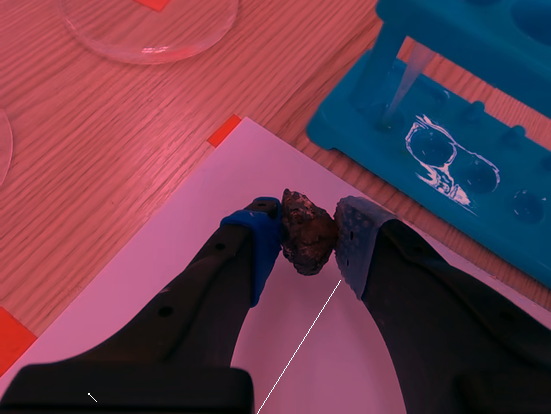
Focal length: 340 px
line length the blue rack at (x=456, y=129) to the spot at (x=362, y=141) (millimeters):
44
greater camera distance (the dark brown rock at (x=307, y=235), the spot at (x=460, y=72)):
spot at (x=460, y=72)
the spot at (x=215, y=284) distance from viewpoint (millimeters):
81
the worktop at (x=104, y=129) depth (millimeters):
145
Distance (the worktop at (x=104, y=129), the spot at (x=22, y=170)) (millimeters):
35
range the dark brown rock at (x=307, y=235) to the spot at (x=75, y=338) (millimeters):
86
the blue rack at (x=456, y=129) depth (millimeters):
147
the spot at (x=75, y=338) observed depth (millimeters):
113
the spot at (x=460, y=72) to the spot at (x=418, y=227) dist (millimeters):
99
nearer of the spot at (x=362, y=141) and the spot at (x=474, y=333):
spot at (x=474, y=333)
